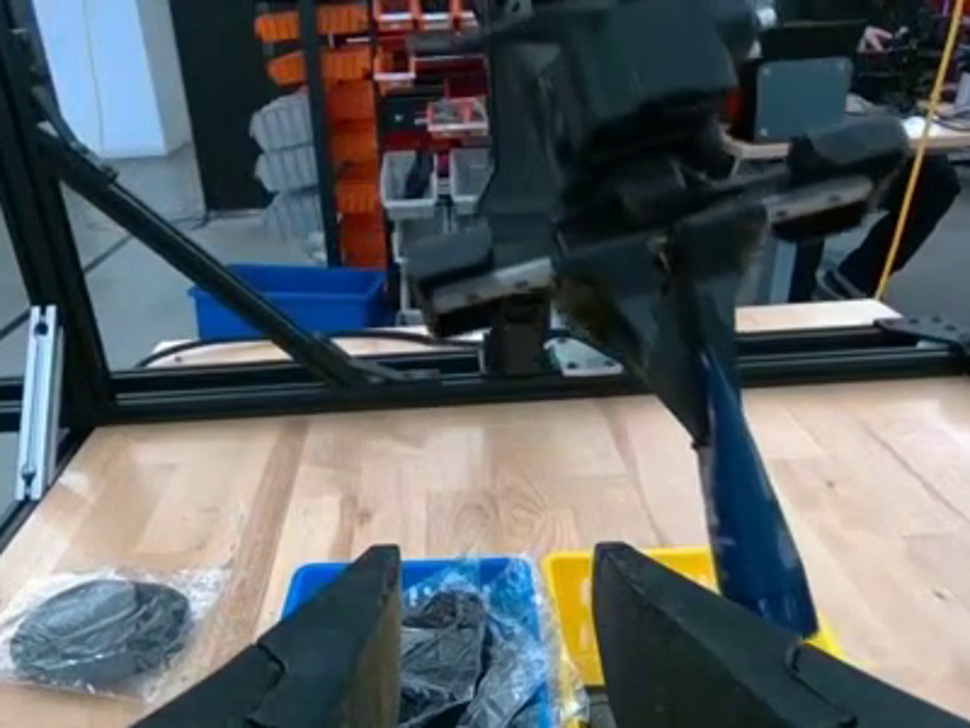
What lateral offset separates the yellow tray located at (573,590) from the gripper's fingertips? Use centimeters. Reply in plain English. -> From here, 6.3 centimeters to the right.
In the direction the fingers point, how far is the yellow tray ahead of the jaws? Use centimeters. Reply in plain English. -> About 23.0 centimeters along the axis.
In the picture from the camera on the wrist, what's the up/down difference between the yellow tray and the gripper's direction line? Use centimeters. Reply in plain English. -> Jog 14.5 centimeters down.
